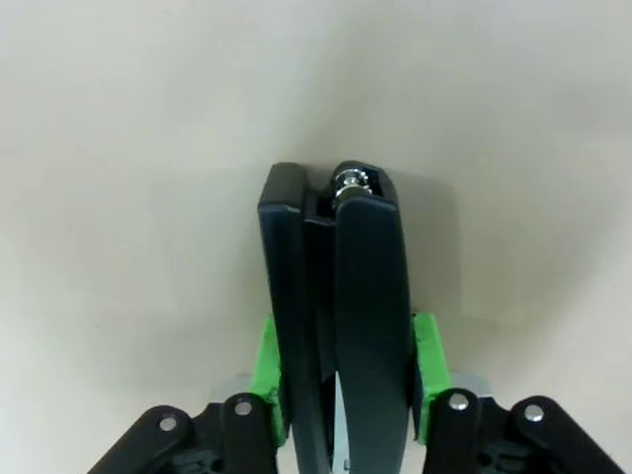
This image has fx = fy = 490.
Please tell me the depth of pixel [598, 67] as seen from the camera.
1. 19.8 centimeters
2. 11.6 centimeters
2.
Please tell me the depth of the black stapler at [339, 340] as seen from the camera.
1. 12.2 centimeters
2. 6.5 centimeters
1.
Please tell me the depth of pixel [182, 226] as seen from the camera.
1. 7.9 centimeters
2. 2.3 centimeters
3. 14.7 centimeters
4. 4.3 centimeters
3.
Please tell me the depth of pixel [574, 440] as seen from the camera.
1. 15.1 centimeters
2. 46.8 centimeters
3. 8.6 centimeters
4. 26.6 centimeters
3.
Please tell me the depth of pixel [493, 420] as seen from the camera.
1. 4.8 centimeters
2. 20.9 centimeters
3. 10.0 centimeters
3.
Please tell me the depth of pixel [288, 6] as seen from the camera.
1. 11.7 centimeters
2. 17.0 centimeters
1.
